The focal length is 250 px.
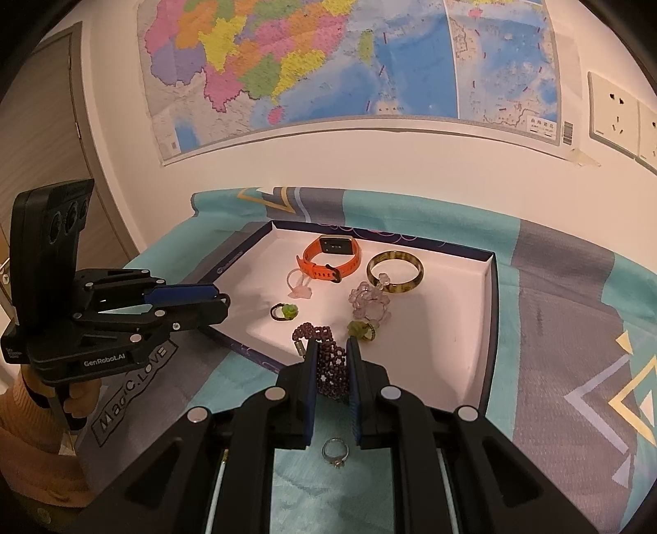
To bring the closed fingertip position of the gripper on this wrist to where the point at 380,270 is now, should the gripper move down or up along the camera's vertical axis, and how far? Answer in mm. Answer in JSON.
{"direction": "up", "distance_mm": 51}

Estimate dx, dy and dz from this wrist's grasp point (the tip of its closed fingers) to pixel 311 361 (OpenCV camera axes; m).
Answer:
(-0.009, -0.004, -0.027)

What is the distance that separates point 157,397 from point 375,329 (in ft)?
0.739

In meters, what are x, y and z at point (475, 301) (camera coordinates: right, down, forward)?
(0.145, 0.017, 0.220)

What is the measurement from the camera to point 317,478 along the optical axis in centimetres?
13.1

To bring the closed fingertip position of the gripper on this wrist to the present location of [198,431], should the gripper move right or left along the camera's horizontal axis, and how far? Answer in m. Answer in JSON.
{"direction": "left", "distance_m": 0.041}

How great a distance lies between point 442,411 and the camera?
0.070 m

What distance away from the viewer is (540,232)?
0.231 metres

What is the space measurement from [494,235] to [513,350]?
0.162 metres

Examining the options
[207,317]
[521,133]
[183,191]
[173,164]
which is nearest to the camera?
[207,317]

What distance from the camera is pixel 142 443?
147mm

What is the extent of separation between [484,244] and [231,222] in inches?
17.30

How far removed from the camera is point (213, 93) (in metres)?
0.351

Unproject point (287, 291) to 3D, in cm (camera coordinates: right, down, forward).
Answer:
(-4.7, 0.8, 27.5)

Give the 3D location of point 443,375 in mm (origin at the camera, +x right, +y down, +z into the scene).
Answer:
(89, 71, 173)

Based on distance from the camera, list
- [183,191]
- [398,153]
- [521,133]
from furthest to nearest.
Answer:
[183,191], [398,153], [521,133]

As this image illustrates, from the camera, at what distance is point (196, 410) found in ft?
0.219

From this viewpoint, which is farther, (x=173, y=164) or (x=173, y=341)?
(x=173, y=164)

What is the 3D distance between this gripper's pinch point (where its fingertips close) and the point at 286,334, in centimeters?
10.9

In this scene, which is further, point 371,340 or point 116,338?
point 371,340

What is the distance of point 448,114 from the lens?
227 millimetres

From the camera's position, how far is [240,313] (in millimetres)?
258

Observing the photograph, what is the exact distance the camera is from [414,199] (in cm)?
31.6

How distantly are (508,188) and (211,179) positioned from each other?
1.951 ft

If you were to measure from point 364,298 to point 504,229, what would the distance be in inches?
8.15

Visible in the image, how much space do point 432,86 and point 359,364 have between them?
1.019 ft

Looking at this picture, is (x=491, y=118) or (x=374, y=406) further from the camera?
(x=491, y=118)
